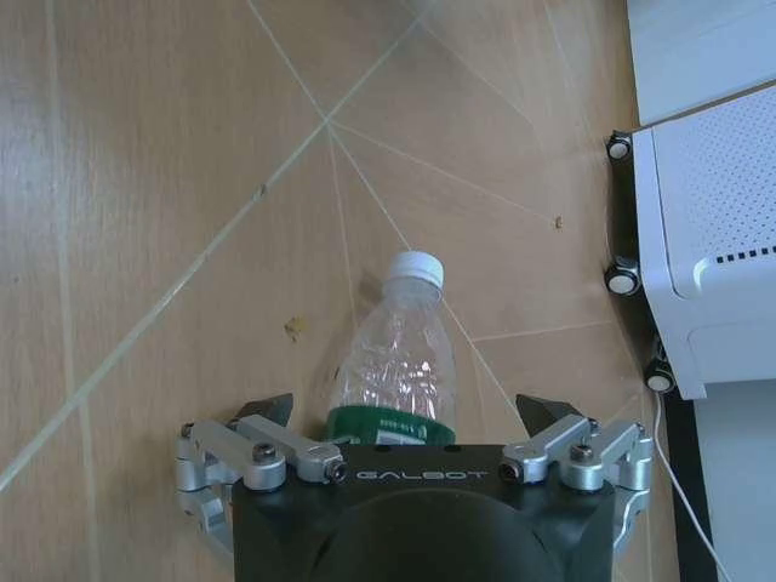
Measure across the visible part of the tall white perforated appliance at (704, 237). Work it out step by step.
Actual size: about 61.6 cm
Endpoints: (704, 110), (704, 397)
Size in the image = 397 - 110 = 287 px
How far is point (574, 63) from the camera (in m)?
1.004
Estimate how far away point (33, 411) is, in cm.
14.2
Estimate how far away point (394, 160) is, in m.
0.338
